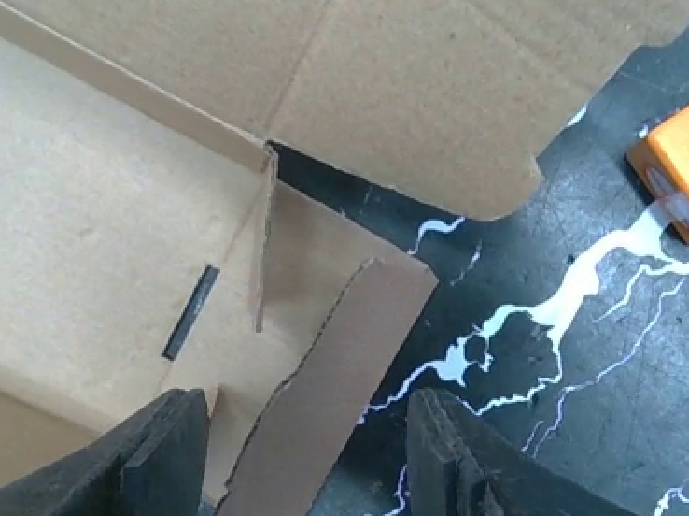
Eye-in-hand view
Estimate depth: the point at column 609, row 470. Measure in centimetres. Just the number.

18.4

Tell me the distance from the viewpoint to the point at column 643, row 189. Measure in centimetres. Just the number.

18.4

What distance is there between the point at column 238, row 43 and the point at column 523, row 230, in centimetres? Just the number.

8.9

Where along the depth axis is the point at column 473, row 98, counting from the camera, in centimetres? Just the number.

13.5

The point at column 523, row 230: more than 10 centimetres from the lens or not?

Yes

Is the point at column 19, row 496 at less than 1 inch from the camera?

No

